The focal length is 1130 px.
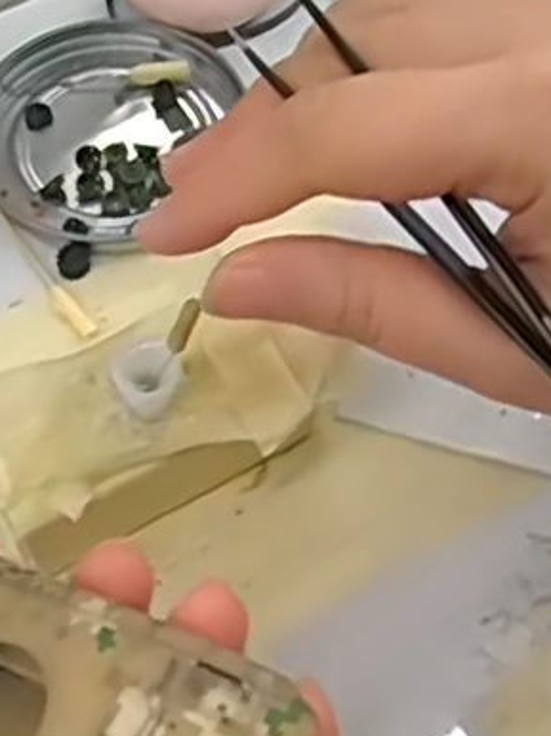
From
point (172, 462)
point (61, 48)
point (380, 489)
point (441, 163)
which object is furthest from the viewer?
point (61, 48)

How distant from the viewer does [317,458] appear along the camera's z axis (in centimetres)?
28.6

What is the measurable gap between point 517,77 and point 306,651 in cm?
14.6

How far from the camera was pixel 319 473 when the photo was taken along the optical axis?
0.935 ft

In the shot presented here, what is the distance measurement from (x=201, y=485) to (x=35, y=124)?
0.443 ft

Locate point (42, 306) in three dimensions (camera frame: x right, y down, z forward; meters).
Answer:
(-0.062, -0.017, 0.302)

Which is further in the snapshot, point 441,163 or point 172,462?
point 172,462

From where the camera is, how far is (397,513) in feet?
0.93

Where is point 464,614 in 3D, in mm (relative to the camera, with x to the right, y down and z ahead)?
(44, 58, 272)

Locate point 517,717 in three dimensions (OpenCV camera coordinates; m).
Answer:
(0.054, 0.078, 0.261)

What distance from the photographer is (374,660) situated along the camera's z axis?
26.8cm

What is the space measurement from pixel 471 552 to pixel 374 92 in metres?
0.13

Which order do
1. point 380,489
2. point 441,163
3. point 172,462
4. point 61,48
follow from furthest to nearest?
point 61,48, point 380,489, point 172,462, point 441,163

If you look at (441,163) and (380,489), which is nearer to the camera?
(441,163)

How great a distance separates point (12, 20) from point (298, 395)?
16.8 cm

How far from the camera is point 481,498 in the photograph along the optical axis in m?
0.28

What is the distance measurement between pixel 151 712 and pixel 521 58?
0.12 metres

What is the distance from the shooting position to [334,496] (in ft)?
0.93

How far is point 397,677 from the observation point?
0.872 feet

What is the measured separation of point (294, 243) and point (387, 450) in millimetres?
102

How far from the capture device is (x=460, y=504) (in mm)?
284

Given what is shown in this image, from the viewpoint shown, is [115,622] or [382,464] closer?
[115,622]

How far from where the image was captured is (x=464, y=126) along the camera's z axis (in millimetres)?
182
